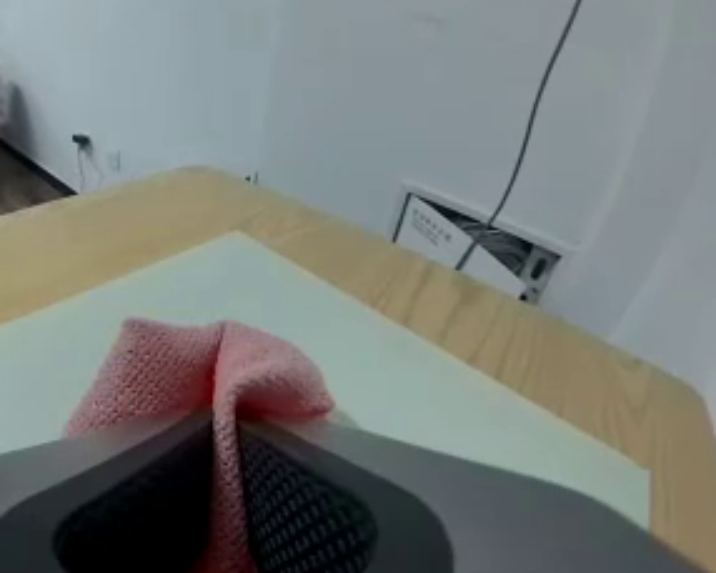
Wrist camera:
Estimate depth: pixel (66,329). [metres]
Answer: 0.126 metres
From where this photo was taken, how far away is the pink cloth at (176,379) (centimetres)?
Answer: 10.7 centimetres
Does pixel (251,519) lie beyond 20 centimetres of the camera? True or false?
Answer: false
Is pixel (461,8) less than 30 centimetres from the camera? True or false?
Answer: false
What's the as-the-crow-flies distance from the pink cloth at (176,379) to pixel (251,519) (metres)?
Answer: 0.047 metres
